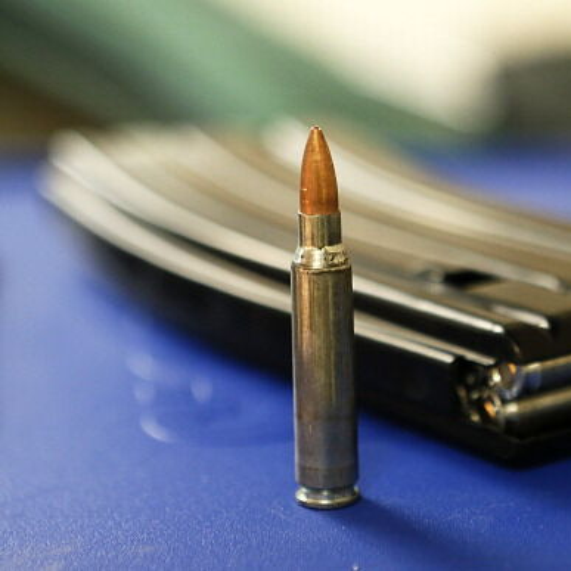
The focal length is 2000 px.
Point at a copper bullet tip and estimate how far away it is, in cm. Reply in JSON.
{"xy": [317, 177], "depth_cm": 30.1}
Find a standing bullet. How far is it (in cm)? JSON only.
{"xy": [322, 340], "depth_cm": 30.5}
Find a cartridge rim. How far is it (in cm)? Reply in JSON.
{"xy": [326, 497], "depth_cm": 31.0}
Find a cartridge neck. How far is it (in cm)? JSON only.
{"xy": [320, 242], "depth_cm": 30.3}
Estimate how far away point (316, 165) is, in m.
0.302
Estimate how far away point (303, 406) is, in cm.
30.8
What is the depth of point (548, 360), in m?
0.316
